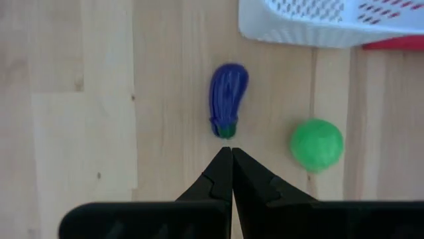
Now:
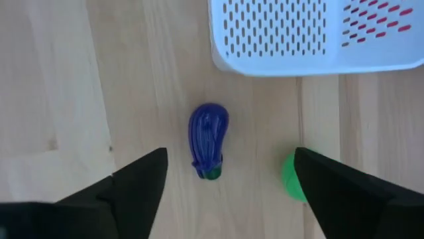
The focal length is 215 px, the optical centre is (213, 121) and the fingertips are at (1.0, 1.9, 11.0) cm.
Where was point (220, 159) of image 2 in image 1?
[237, 118]
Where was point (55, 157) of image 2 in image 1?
[79, 98]
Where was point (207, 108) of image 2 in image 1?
[229, 67]
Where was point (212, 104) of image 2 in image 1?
[234, 64]
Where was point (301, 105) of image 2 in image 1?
[314, 80]
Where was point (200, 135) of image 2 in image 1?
[221, 91]
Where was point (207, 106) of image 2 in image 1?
[229, 65]
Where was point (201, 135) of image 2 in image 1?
[222, 91]
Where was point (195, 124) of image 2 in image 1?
[217, 80]
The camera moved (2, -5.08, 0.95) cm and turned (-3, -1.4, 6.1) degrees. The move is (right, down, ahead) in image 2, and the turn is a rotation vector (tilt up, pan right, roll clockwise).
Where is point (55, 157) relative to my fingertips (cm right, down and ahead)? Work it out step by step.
Same point in image 1: (79, 98)
Lens distortion: small
With the camera's turn undone = (79, 98) rotated by (3, 1.4, -6.1) degrees = (83, 101)
Disparity in y = 101 - 157 = -56 px
Pixels from centre = 101 - 121 = -20 px
Depth = (focal length * move down - pixels from centre * move ahead) / disparity = (215 * (-5.08) - (-20) * 0.95) / (-56) = (-1092.2 - (-19)) / (-56) = -1073.2 / (-56) = 19.2 cm
Right of the camera ≈ -14.4 cm
Down from the camera ≈ 3.1 cm
Offset = (right, down, depth) - fingertips = (-14.4, 3.1, 19.2) - (1.0, 1.9, 11.0) = (-15.4, 1.2, 8.2) cm
Would closing now pinch that exact spot? no
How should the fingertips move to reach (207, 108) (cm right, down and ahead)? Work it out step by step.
Same point in image 1: (229, 67)
Lens distortion: small
With the camera's turn undone = (229, 67) rotated by (3, 1.4, -6.1) degrees = (228, 53)
Disparity in y = 53 - 108 = -55 px
Pixels from centre = 53 - 121 = -68 px
Depth = (focal length * move down - pixels from centre * move ahead) / disparity = (215 * (-5.08) - (-68) * 0.95) / (-55) = (-1092.2 - (-64.6)) / (-55) = -1027.6 / (-55) = 18.7 cm
Right of the camera = (x - centre x) * depth / focal length = (207 - 213) * 18.7 / 215 = -0.5 cm
Down from the camera = (y - centre y) * depth / focal length = (108 - 121) * 18.7 / 215 = -1.1 cm
Offset = (right, down, depth) - fingertips = (-0.5, -1.1, 18.7) - (1.0, 1.9, 11.0) = (-1.5, -3.0, 7.7) cm
Would closing now pinch that exact spot? no
